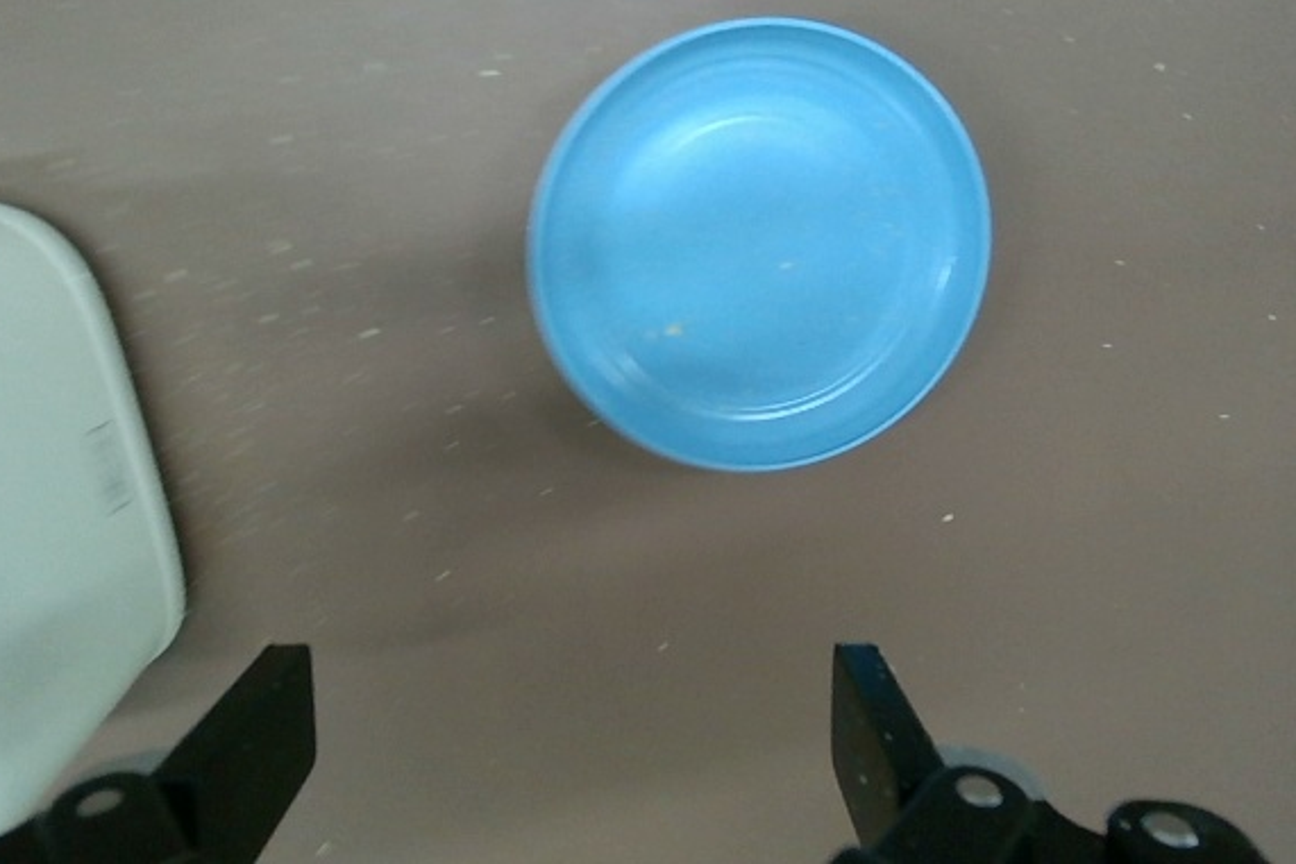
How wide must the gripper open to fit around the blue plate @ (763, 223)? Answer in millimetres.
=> 199
